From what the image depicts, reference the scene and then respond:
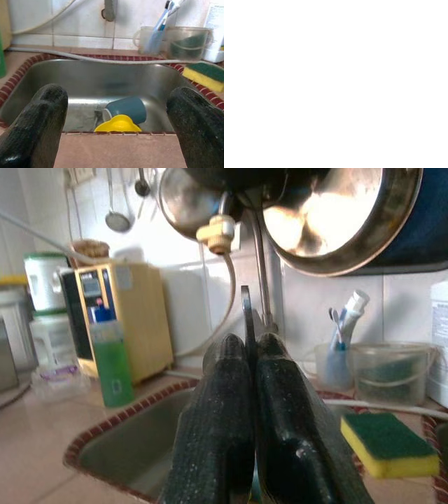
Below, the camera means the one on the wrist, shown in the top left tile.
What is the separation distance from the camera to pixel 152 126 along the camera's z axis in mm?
541

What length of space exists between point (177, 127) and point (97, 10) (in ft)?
1.757

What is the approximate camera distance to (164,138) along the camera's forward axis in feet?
0.873

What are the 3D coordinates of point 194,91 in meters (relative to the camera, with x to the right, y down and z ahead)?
(0.039, 0.004, 0.097)

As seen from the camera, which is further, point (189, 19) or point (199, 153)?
point (189, 19)

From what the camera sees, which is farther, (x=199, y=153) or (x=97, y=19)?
(x=97, y=19)

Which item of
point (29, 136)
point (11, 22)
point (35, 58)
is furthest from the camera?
point (11, 22)

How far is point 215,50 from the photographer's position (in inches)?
22.22

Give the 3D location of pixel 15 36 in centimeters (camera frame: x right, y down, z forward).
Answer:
(-28.9, -14.2, 56.8)

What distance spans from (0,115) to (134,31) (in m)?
0.448

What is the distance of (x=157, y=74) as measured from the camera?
567 millimetres

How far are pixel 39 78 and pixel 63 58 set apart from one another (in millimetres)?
83

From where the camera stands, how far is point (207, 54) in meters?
0.581

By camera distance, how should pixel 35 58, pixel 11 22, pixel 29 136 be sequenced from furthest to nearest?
1. pixel 11 22
2. pixel 35 58
3. pixel 29 136

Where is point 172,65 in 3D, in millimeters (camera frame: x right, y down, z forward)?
(167, -52, 551)

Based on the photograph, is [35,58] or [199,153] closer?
[199,153]

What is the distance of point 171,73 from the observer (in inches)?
21.43

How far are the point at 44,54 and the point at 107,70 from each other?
0.176 metres

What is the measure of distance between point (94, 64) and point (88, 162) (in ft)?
1.174

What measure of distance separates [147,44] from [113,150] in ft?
1.310

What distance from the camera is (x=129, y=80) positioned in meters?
0.580

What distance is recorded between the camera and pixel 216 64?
0.591 metres

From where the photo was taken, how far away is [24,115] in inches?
2.76
